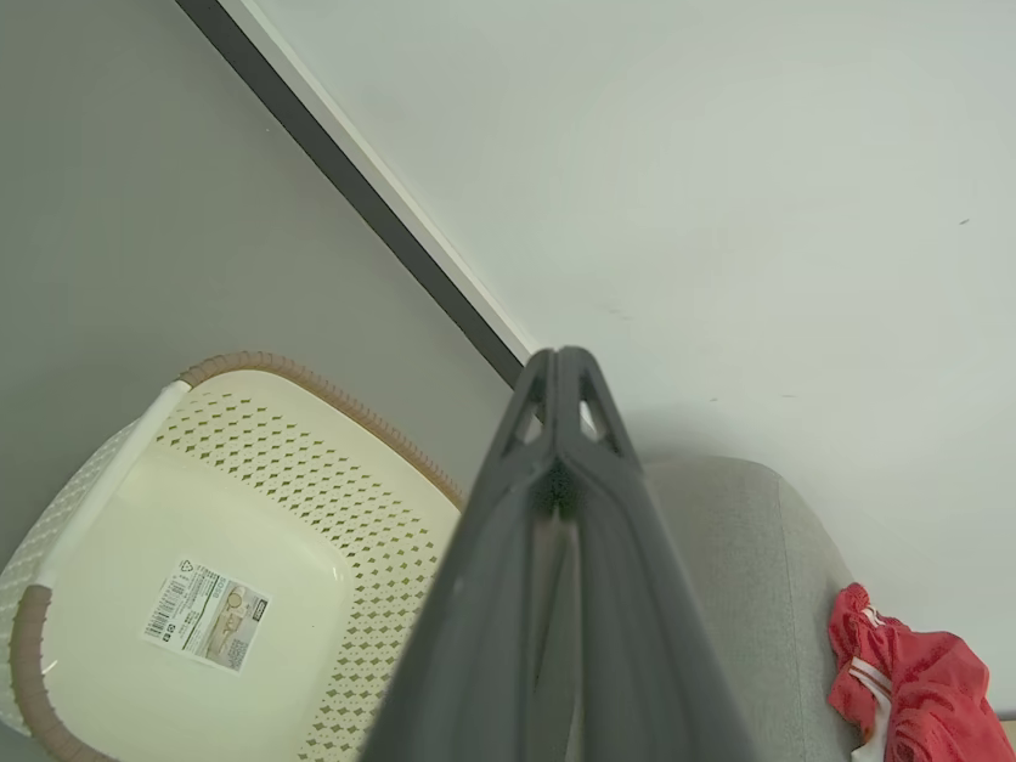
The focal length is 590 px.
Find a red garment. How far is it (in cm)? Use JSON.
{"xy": [914, 672], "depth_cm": 55.8}
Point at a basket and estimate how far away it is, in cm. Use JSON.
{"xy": [201, 608], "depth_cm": 43.1}
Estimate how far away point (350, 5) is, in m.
0.53
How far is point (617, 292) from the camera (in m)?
0.70
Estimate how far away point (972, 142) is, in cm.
53.4
